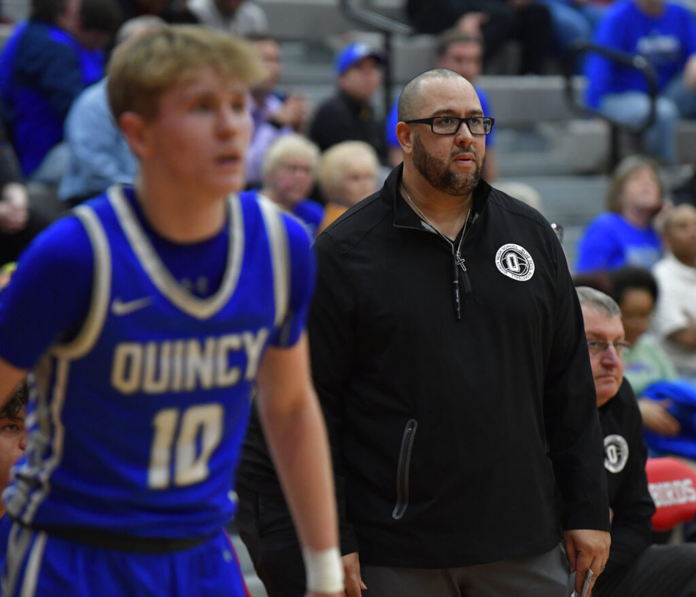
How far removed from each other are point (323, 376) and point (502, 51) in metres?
13.9

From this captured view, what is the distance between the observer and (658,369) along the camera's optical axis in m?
9.78

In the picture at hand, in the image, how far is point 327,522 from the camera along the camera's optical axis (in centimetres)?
359

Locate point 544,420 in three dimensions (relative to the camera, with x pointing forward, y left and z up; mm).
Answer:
(5574, -500, -311)

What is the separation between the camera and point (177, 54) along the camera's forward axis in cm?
311

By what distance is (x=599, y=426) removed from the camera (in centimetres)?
552

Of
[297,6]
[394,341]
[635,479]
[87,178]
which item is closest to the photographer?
[394,341]

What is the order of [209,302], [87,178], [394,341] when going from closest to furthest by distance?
[209,302]
[394,341]
[87,178]

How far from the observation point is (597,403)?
6.33 metres

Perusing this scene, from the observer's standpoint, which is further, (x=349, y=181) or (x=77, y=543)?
(x=349, y=181)

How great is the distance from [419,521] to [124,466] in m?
1.89

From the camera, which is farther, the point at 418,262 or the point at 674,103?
the point at 674,103

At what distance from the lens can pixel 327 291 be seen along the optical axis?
514cm

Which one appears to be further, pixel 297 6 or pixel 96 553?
pixel 297 6

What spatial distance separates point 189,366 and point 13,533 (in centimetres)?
48

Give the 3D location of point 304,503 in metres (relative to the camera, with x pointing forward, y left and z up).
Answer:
(3.59, 0.07, -0.34)

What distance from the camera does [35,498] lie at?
3.38m

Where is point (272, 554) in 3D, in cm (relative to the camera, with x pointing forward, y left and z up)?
(551, 19, -64)

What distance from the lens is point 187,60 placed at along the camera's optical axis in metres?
3.11

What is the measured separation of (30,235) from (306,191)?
1.77 m

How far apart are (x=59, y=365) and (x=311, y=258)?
53 cm

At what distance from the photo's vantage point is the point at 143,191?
3275 mm

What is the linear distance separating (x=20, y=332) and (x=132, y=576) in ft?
1.40
